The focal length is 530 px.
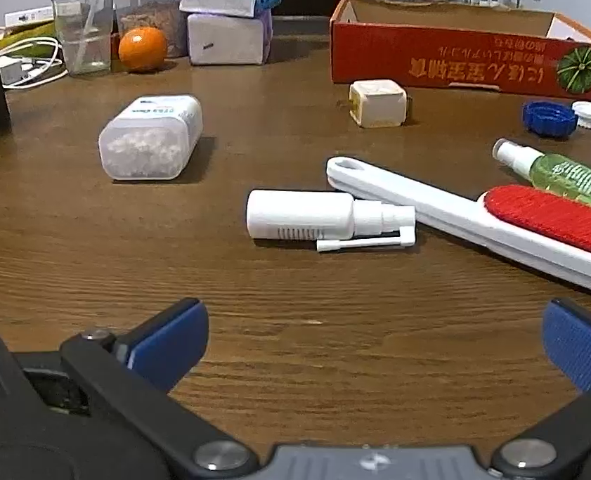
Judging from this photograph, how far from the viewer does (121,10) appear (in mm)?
654

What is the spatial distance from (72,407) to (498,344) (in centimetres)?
19.9

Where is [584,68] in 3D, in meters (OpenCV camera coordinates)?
(0.323, -0.189, 0.506)

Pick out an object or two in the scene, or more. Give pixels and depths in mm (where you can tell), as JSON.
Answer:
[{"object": "red cardboard box", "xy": [468, 60], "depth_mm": 527}, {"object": "white spray bottle", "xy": [320, 216], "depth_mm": 297}, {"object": "cream cube", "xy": [378, 103], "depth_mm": 446}, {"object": "clear pill container", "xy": [152, 137]}, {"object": "green spray bottle", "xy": [580, 179], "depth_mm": 309}]

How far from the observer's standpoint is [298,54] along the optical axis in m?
0.687

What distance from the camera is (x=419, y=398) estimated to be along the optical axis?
8.39 inches

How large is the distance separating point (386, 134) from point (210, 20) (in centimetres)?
30.8

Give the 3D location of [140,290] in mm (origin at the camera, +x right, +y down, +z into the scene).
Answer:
(-85, 29, 279)

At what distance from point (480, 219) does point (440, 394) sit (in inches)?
4.50

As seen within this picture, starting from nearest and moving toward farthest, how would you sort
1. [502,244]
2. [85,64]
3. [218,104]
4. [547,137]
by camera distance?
[502,244] → [547,137] → [218,104] → [85,64]

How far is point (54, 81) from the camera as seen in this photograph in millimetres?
631

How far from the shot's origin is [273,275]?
28.9cm

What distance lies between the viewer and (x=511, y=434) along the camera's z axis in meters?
0.192

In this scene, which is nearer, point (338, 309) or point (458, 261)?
point (338, 309)

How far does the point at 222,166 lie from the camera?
1.310ft

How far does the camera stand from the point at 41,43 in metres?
0.688

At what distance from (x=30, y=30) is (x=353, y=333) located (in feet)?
2.345

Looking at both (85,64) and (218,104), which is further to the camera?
(85,64)
